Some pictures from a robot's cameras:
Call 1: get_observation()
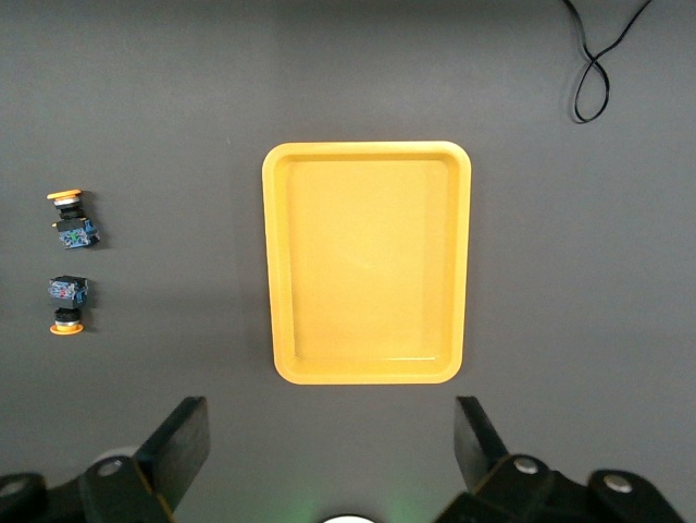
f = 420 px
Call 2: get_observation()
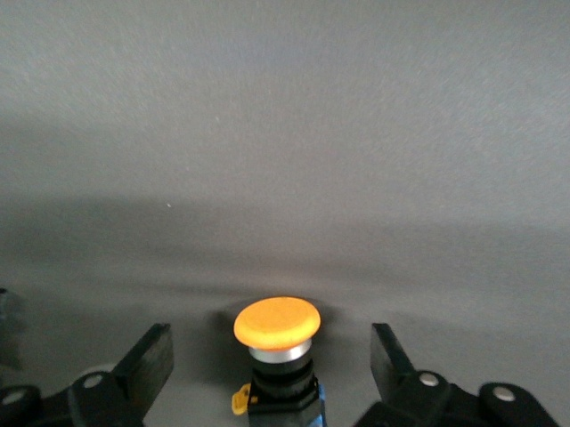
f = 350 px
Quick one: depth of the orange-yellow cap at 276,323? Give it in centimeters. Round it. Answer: 15
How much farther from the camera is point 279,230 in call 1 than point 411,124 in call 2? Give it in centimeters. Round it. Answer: 39
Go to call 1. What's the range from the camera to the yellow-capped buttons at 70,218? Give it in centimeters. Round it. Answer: 56
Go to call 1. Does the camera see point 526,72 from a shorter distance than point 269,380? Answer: yes
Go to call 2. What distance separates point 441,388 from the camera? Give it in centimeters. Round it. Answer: 10
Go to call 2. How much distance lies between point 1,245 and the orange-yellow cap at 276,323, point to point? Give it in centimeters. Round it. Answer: 15
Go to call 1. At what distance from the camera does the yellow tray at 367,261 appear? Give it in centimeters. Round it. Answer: 59
